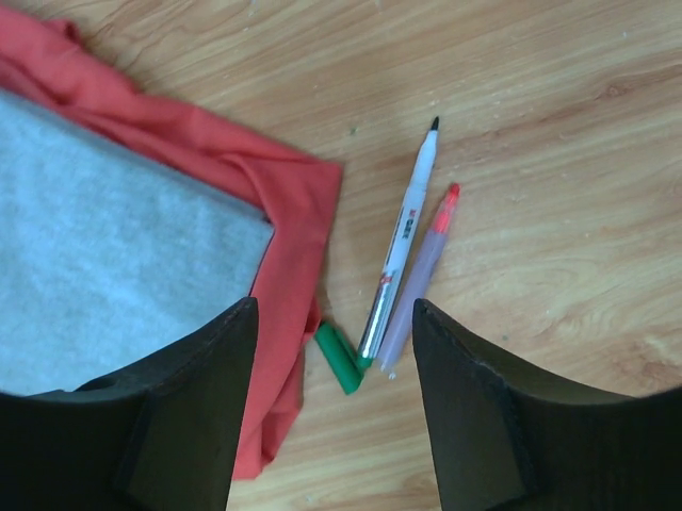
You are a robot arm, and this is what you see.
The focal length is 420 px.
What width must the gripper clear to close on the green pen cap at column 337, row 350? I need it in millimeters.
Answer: About 15 mm.
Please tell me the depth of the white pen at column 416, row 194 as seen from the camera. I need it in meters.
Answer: The depth is 0.206 m.
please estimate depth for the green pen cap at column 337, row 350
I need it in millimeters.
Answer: Roughly 227 mm.
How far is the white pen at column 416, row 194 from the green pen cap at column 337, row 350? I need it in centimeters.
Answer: It comes to 9.4 cm.
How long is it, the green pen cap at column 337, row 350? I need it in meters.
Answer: Around 0.041 m long.
